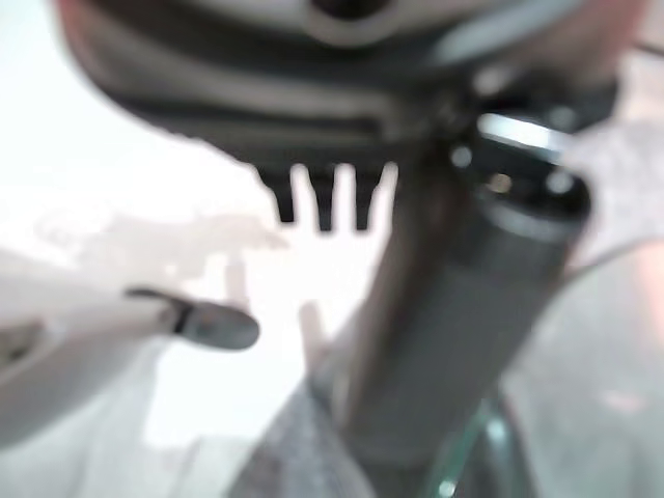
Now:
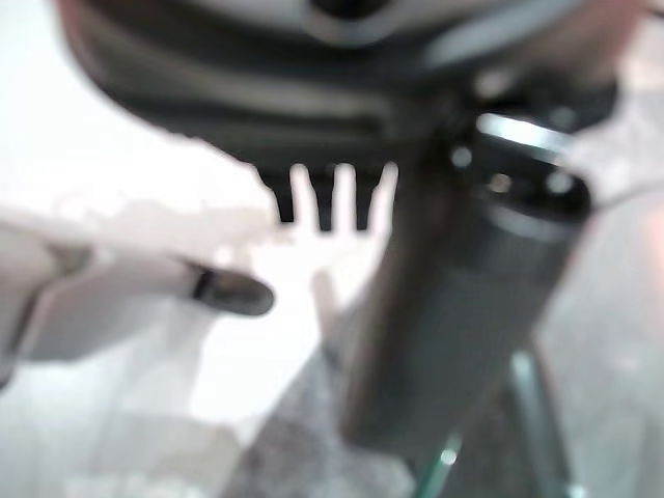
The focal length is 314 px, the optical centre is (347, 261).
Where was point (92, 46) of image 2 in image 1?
on the gripper
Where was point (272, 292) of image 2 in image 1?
[257, 323]
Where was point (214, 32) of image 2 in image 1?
on the gripper
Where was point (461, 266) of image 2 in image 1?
on the gripper
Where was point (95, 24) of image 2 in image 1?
on the gripper
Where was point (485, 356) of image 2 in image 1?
on the gripper
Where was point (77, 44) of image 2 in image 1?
on the gripper
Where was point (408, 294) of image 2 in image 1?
on the gripper
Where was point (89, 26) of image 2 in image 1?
on the gripper
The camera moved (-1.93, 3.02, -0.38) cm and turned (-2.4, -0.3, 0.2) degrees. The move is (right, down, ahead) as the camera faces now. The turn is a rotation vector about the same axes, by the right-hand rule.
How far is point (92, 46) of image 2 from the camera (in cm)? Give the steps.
Match in image 1: it moves with the camera, so can't triangulate
Depth by eye: about 4.0 cm
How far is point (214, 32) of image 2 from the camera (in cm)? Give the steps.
Match in image 1: it moves with the camera, so can't triangulate
Depth by eye: about 3.7 cm
